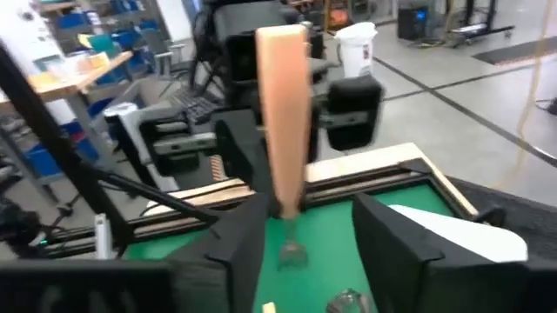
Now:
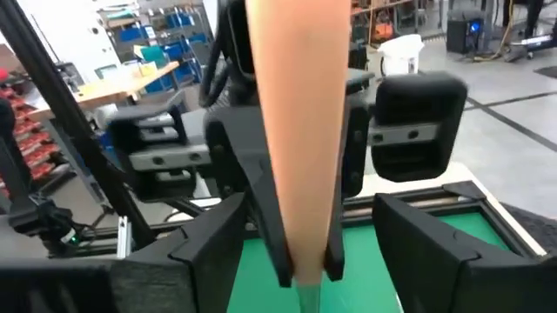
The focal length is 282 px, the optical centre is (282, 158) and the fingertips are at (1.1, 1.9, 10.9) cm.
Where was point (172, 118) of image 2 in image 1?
[183, 116]
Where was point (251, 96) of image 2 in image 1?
[241, 97]
